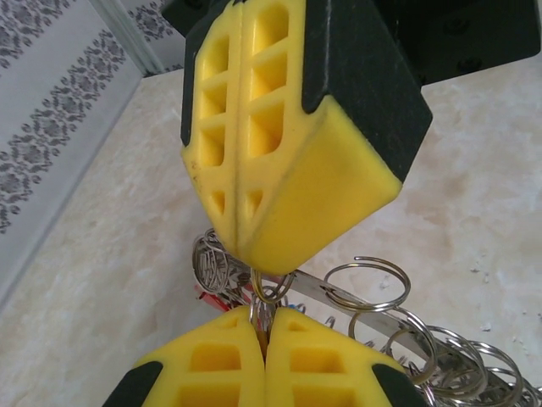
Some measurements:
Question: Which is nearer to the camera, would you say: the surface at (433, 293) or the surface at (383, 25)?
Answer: the surface at (383, 25)

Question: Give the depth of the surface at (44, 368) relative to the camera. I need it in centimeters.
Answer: 36.6 centimetres

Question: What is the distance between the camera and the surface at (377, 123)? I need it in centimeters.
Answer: 7.2 centimetres

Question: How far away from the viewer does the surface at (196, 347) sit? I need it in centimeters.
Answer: 7.1 centimetres

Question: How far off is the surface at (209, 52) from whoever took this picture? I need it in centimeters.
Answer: 9.0 centimetres

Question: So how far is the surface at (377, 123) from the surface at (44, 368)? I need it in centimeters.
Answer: 44.5 centimetres

